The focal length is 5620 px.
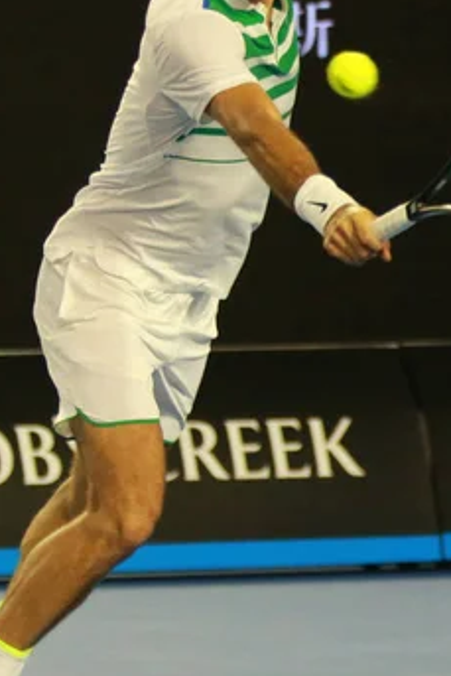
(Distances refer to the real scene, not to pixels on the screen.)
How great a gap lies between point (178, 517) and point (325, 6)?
158 cm

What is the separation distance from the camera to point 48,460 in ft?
54.5

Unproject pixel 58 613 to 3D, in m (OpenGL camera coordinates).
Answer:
(-0.31, -0.51, -10.36)

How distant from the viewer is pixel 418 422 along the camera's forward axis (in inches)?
668

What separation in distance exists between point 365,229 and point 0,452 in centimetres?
777

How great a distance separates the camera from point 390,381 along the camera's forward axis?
17.0m

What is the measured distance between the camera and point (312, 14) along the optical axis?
1674cm

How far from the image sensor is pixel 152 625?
49.1 ft

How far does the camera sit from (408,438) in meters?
16.9

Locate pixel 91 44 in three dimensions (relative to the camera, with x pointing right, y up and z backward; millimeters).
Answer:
(-399, 874, -16717)

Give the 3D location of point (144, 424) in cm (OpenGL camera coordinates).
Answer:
(-15, -16, -1030)

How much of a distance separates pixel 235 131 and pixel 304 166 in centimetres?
26

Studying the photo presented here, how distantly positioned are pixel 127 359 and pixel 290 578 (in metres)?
6.33

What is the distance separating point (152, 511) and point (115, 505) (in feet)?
0.22

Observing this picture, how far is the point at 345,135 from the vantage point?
1687 centimetres

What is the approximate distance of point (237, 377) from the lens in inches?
664

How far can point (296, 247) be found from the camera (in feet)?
55.7

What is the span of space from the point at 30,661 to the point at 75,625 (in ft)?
3.78

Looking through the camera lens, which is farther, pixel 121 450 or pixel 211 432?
pixel 211 432

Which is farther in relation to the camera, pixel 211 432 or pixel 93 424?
pixel 211 432

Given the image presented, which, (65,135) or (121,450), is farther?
(65,135)
